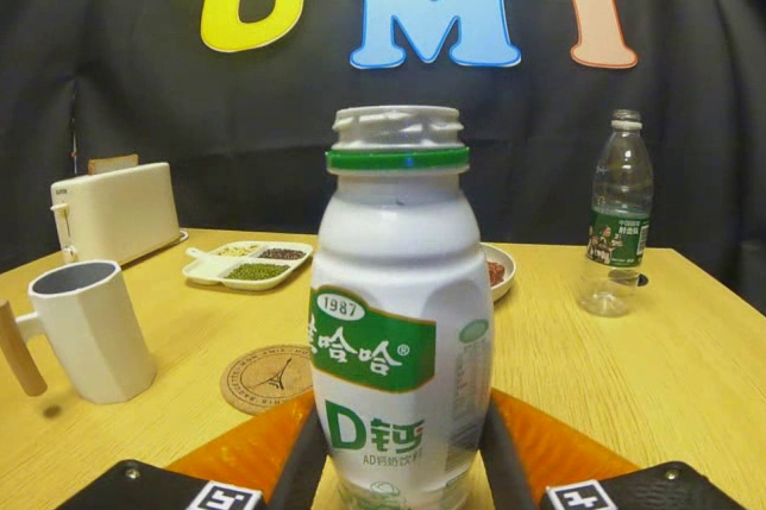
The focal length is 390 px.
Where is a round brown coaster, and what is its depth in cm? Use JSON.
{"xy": [269, 377], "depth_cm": 28.4}
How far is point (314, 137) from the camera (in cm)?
83.7
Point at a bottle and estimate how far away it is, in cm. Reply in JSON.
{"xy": [401, 302], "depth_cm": 9.1}
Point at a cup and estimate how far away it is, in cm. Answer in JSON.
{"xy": [83, 308], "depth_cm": 20.5}
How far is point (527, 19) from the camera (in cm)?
70.3
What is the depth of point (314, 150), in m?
0.85
